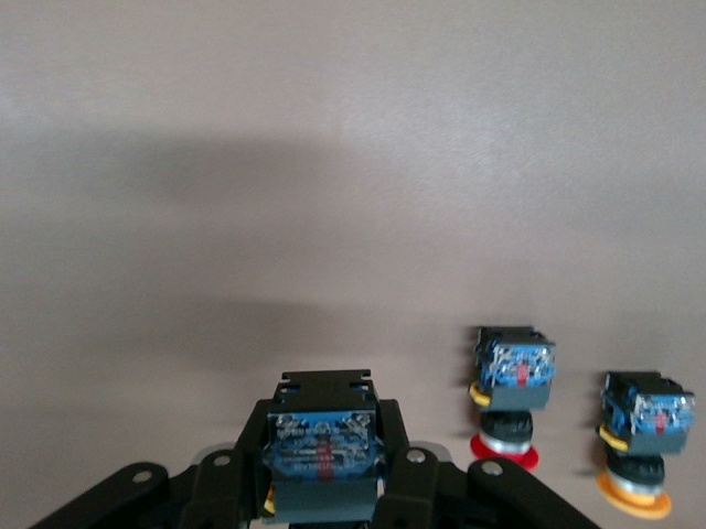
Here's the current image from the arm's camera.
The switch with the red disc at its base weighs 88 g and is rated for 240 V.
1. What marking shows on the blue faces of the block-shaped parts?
Each blue face has a small red mark near its middle.
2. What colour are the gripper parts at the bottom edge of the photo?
The gripper parts are black.
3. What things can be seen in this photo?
Push-button switches, black gripper parts, grey surface
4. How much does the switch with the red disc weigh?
It weighs 88 g.
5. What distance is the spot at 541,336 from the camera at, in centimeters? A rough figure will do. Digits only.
24
